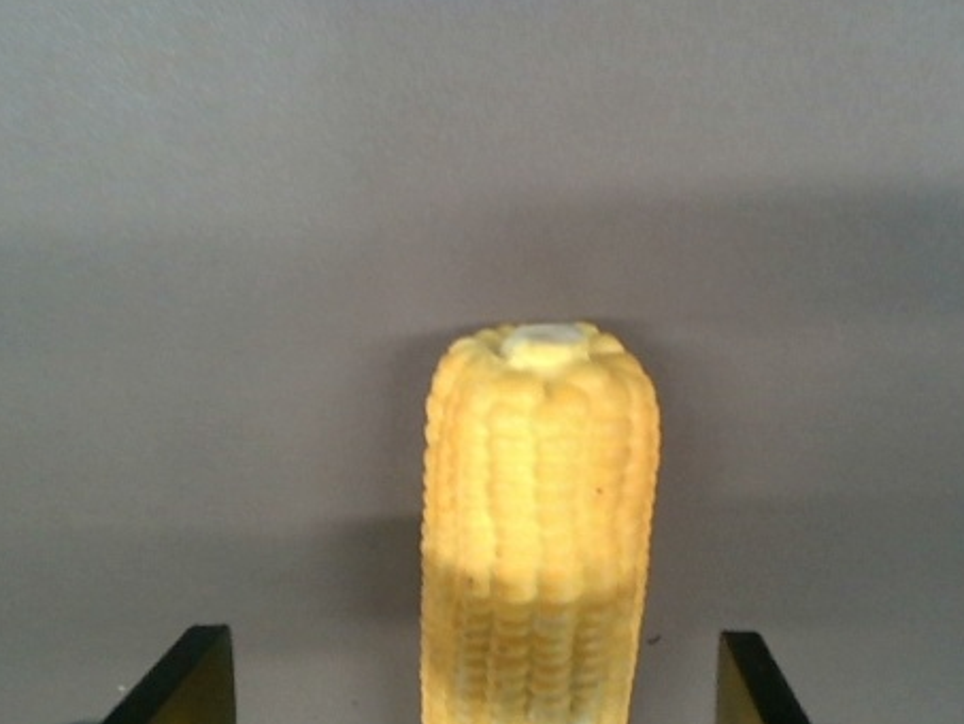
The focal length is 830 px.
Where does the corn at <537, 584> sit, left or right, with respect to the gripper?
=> right
